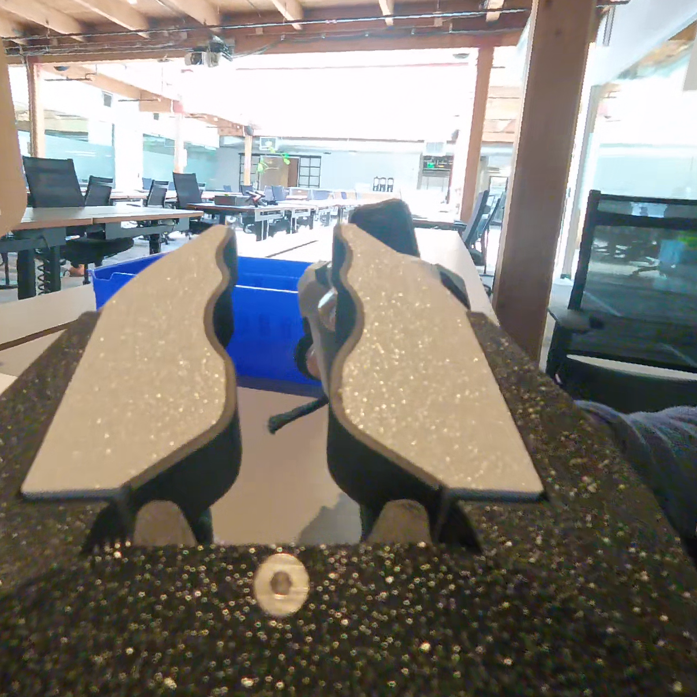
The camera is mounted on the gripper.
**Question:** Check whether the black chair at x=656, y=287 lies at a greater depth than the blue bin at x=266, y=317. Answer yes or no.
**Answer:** yes

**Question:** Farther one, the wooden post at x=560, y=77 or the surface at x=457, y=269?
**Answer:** the wooden post at x=560, y=77

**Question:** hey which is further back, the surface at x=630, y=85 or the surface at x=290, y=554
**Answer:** the surface at x=630, y=85

